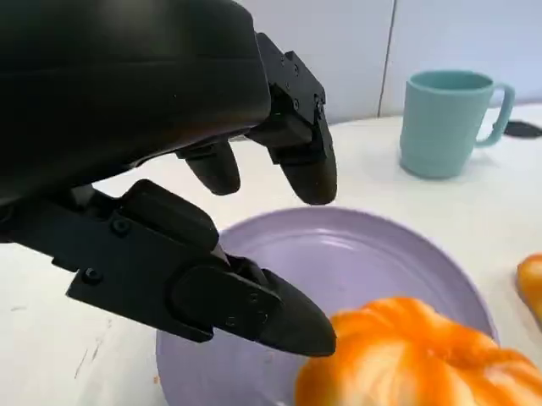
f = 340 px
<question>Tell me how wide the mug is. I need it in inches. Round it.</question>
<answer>4 in or so.</answer>
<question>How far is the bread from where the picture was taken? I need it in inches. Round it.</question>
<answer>Looks like 6 in.</answer>
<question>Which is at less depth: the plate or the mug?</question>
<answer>The plate is closer.</answer>
